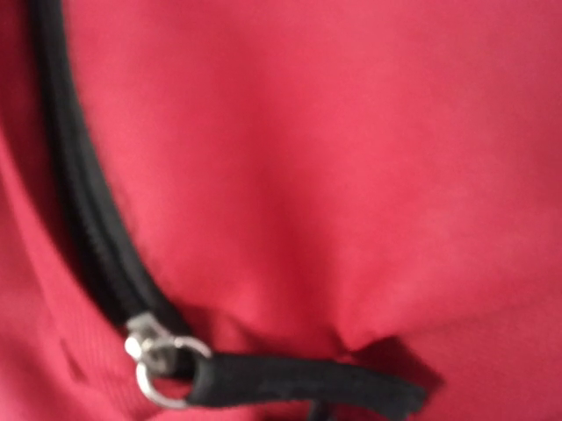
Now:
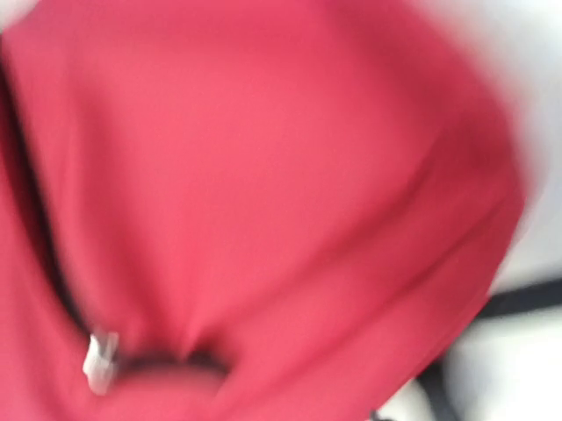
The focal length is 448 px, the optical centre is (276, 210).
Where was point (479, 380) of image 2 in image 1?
out of view
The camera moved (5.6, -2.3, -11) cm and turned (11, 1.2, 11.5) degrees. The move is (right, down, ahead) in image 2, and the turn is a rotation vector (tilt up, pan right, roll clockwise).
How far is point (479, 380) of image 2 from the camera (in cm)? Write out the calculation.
Match in image 1: out of view, so can't triangulate
Depth ~ 23.4 cm
